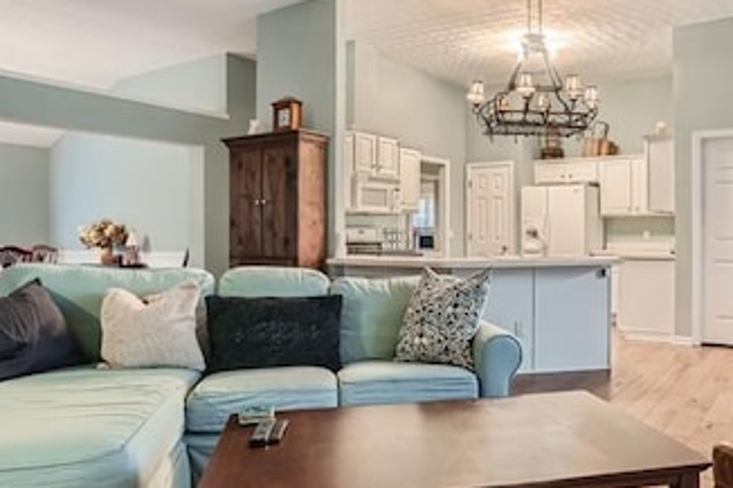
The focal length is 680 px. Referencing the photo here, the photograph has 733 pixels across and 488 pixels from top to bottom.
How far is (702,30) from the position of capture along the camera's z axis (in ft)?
19.6

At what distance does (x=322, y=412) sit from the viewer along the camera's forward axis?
243 centimetres

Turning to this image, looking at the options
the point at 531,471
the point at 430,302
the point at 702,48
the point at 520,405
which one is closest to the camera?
the point at 531,471

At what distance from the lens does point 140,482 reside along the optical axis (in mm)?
2046

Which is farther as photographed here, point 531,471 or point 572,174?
point 572,174

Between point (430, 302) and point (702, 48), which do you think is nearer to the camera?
point (430, 302)

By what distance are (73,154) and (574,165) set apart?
6.64 m

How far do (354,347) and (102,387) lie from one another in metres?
1.15

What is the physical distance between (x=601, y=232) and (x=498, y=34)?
9.24ft

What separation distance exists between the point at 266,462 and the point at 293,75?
4.44 m

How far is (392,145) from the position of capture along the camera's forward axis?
22.2ft

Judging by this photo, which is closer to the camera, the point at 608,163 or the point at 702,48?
the point at 702,48

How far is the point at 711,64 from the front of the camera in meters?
5.95

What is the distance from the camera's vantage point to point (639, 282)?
22.3ft

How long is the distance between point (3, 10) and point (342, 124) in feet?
9.65

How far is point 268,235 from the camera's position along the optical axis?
563cm

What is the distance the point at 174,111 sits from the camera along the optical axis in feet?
22.5

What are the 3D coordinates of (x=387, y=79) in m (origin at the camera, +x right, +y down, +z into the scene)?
(0.26, -1.76, 7.31)

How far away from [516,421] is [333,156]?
3783 mm

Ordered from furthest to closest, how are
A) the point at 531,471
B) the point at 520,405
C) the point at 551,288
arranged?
1. the point at 551,288
2. the point at 520,405
3. the point at 531,471

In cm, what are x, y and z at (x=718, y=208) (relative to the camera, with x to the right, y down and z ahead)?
(334, -34, 603)

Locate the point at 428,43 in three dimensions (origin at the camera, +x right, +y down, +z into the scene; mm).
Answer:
(640, -1986, 6706)

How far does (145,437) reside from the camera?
2.16 metres
